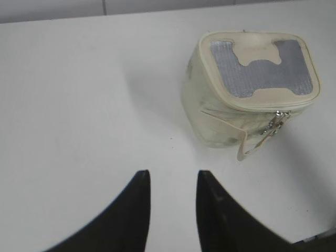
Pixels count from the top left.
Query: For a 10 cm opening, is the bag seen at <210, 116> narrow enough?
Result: nope
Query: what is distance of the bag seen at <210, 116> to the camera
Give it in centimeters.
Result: about 40 cm
